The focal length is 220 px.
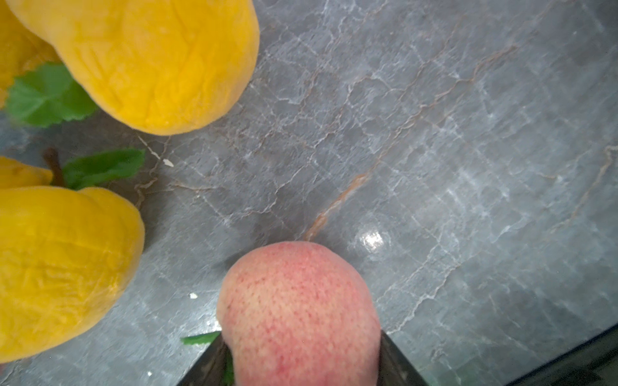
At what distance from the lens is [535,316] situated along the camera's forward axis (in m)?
0.145

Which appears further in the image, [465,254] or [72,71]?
[465,254]

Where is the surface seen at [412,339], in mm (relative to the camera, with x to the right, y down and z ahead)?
(73, 91, 143)

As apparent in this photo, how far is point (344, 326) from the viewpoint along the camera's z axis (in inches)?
2.93

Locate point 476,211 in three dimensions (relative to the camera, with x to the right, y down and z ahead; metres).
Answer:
(0.110, 0.011, 0.136)

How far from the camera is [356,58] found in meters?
0.124

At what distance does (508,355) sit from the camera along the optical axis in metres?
0.148

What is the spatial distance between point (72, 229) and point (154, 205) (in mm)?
47

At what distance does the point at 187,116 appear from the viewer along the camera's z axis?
8.2 centimetres

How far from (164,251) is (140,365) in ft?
0.241

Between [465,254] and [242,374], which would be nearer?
[242,374]

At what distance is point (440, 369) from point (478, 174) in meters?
0.125

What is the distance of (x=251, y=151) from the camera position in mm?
127

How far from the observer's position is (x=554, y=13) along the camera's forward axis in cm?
12.5

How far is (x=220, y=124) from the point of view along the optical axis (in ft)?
0.411
